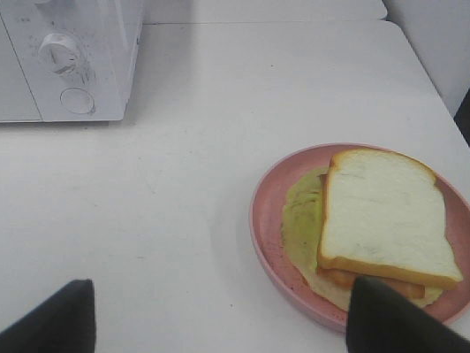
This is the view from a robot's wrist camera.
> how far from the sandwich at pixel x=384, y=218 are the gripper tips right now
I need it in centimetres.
29.7
